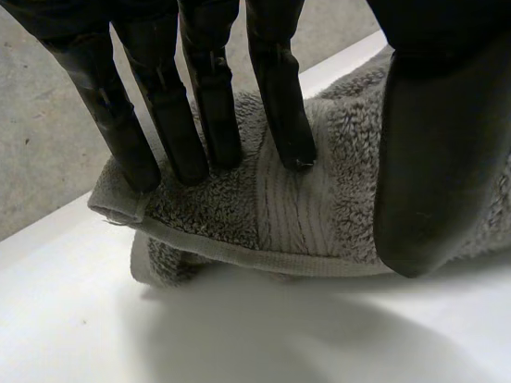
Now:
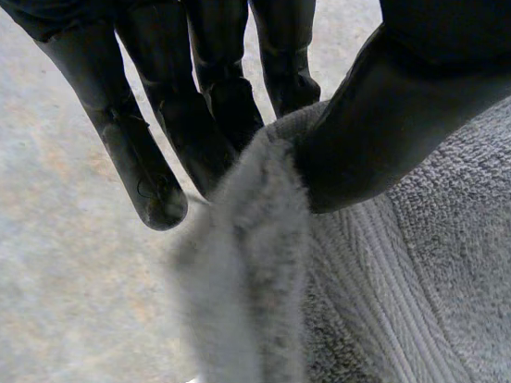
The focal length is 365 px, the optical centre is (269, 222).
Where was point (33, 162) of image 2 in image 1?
out of view
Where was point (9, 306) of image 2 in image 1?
out of view
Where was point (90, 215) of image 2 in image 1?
out of view
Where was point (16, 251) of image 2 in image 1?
out of view
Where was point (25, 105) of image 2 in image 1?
out of view
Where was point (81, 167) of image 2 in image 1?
out of view
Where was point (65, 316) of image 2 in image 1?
out of view
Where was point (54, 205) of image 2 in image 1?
out of view
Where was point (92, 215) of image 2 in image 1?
out of view
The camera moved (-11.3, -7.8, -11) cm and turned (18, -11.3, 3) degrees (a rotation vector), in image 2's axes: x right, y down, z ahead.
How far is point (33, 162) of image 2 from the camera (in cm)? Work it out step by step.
In image 1: out of view, so can't triangulate
Depth by eye ≈ 58.7 cm
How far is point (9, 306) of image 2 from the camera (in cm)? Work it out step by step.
In image 1: out of view, so can't triangulate
Depth by eye ≈ 55.6 cm
